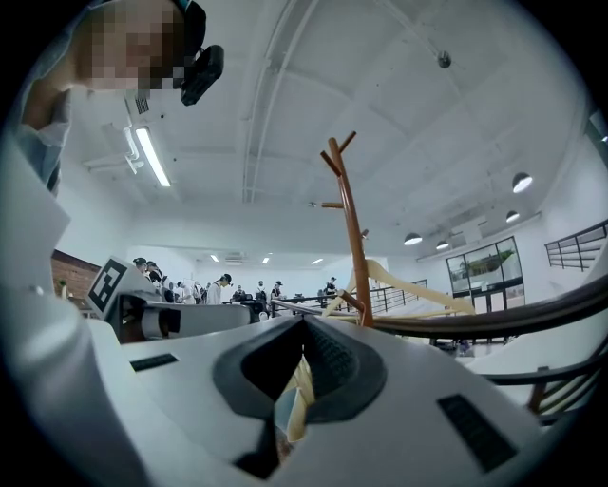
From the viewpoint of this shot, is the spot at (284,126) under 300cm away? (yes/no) yes
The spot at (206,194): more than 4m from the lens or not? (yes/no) no
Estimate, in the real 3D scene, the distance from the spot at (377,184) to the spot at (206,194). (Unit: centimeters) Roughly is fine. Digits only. 417
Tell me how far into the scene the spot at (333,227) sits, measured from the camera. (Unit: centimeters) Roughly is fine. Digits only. 395
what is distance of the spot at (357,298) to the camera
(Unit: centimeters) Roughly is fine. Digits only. 31
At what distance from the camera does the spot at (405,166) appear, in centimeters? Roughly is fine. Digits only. 268
